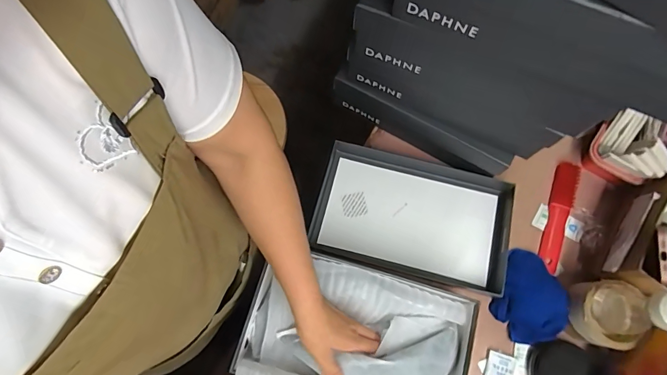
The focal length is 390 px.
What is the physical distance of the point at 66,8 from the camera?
0.590ft

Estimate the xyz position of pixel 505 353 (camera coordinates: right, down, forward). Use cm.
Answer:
(25.5, 24.6, 57.7)

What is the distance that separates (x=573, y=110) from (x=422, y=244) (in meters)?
0.292

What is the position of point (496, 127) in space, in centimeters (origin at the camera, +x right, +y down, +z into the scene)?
(22.6, -8.4, 53.7)

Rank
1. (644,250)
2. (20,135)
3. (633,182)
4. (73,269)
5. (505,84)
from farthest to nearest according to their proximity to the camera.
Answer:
(633,182) → (644,250) → (505,84) → (73,269) → (20,135)

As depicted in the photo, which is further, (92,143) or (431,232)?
(431,232)

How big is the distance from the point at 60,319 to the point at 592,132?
2.544 feet

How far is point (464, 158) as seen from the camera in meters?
0.615

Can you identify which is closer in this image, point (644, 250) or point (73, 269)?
point (73, 269)

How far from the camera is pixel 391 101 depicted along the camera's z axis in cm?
60.0

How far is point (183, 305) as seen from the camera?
355mm

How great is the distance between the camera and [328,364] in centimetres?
47.9

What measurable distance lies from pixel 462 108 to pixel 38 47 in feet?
1.553

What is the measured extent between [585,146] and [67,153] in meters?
0.747

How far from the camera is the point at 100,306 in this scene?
247 millimetres

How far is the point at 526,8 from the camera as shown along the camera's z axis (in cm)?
33.2

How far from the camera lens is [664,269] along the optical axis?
0.487 meters

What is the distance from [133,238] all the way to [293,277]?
220mm

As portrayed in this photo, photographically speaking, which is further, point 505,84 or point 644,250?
point 644,250

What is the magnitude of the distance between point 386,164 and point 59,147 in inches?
20.45

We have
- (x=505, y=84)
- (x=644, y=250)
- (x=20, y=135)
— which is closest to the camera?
(x=20, y=135)

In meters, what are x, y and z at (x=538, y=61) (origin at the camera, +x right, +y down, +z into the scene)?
(0.200, -0.122, 0.378)

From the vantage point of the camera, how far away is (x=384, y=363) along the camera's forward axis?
49.7cm
